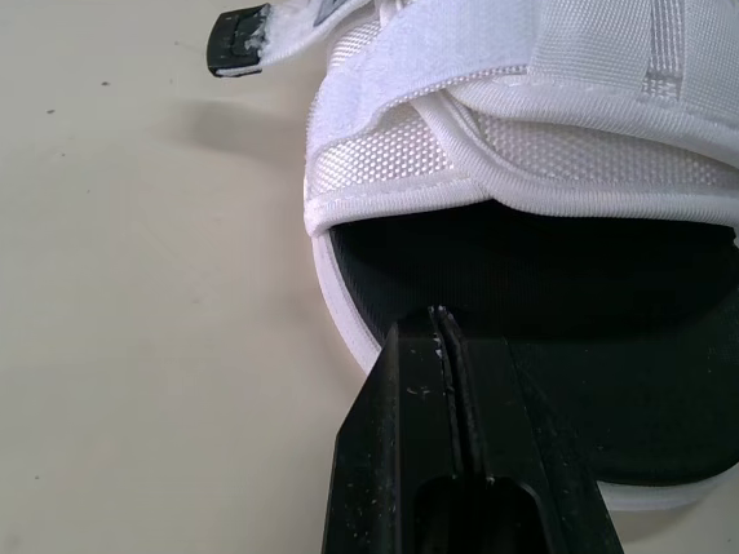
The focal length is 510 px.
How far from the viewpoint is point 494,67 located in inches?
3.31

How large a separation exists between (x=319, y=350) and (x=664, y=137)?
0.078m

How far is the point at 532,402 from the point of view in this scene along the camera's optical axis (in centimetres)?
6.5

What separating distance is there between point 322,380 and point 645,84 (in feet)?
0.266

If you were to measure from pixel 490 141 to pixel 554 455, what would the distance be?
0.179 feet

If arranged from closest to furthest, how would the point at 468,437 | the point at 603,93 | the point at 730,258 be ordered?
the point at 468,437
the point at 603,93
the point at 730,258

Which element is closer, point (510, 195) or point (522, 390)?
point (522, 390)

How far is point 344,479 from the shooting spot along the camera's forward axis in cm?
5.9

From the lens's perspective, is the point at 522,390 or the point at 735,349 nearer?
the point at 522,390

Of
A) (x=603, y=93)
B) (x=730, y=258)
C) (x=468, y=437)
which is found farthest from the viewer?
(x=730, y=258)

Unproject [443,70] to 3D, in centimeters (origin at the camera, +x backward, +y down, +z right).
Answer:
(-8.8, -3.6, 1.3)

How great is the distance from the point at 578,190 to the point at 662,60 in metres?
0.026

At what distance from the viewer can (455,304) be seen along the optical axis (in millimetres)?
102

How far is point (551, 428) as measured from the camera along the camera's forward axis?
0.207 ft

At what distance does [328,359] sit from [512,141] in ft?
0.188

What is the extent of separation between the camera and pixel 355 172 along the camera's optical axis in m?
0.101

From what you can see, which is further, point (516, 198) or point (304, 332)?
point (304, 332)

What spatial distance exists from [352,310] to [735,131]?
79 millimetres

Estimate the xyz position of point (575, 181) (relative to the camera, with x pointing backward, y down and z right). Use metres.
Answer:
(-0.087, -0.017, 0.036)

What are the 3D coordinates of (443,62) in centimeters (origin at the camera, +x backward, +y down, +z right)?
(-8.8, -3.8, 1.3)

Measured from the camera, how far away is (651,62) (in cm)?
8.3

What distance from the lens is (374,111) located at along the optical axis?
9.7 centimetres

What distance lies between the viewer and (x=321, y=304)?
116 millimetres
